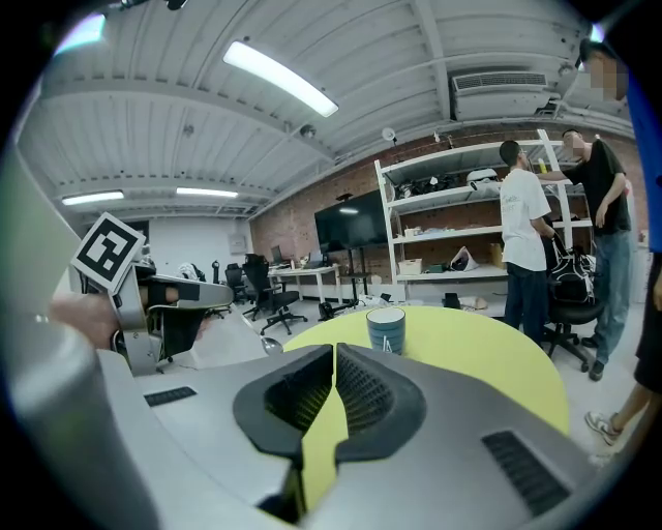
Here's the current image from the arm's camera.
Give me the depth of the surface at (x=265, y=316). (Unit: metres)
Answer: 2.981m
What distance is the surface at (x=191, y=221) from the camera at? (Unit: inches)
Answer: 155.7in
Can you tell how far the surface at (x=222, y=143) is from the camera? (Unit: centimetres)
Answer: 188.7cm
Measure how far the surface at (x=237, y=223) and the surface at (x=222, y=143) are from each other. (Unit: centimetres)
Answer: 360.1cm
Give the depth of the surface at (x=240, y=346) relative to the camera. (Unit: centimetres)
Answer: 189.9cm
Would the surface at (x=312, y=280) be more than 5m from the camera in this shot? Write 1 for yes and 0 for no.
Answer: 0
